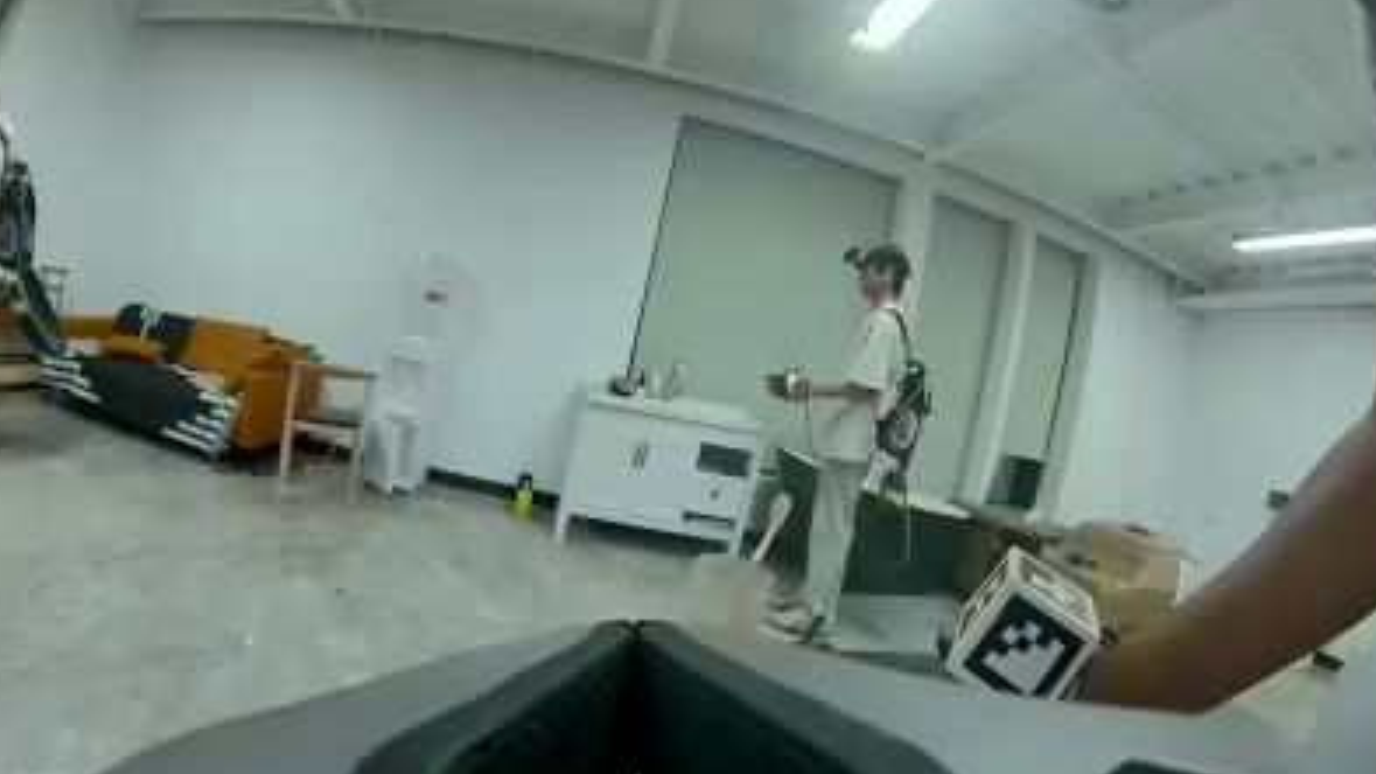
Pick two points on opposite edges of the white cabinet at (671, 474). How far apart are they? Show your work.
Physical size ≈ 101.9 cm
Edge pixels: (569, 456), (755, 490)
Size in pixels = √((755 - 569)² + (490 - 456)²) = 189 px
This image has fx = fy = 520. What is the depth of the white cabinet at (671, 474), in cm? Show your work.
Distance = focal length · physical size / size in pixels = 520 · 101.9 / 189 = 280.4 cm
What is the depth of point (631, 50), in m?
2.917
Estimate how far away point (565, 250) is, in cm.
316.4
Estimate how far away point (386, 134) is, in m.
3.022
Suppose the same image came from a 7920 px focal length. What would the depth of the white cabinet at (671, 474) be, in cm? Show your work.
Distance = focal length · physical size / size in pixels = 7920 · 101.9 / 189 = 4270.1 cm
